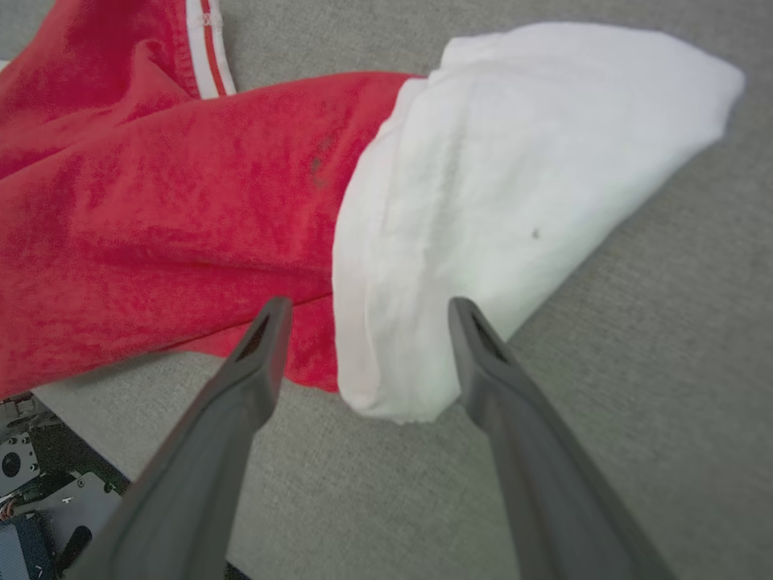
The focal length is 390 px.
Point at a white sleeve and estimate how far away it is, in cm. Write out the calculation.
Pixel: (510, 177)
Endpoints: (336, 335), (644, 30)
Apparent span = √((644 − 336)² + (335 − 30)²) = 433 px
Actual span ≈ 12.4 cm
Distance = focal length × actual span / apparent span = 390 × 12.4 / 433 = 11.2 cm
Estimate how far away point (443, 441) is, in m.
0.14
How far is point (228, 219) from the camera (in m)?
0.14
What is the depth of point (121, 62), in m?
0.17
